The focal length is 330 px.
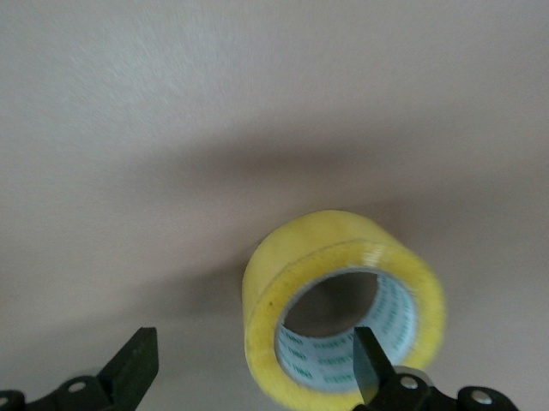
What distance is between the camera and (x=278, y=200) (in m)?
0.193

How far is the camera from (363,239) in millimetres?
154

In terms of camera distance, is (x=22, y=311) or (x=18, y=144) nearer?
(x=18, y=144)

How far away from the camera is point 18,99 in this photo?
0.160 m

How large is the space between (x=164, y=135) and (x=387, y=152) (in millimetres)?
126

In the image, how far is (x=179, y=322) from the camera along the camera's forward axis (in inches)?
8.09

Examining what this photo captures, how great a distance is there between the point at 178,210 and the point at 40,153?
0.074 m

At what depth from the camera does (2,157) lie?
0.166m

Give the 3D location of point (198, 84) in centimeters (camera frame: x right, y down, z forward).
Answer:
(-4.0, -6.4, 17.0)

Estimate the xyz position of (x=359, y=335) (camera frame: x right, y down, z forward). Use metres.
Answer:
(0.035, 0.053, 0.139)

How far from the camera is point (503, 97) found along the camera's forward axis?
0.195 m

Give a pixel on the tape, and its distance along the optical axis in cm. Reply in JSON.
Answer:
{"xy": [343, 309], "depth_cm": 22.0}

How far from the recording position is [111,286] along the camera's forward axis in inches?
7.59

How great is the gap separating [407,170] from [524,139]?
78 millimetres

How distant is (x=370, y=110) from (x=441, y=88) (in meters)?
0.044

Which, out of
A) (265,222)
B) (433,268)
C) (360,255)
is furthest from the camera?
(433,268)

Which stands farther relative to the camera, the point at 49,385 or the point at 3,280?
the point at 49,385

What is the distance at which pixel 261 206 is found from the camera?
0.632ft
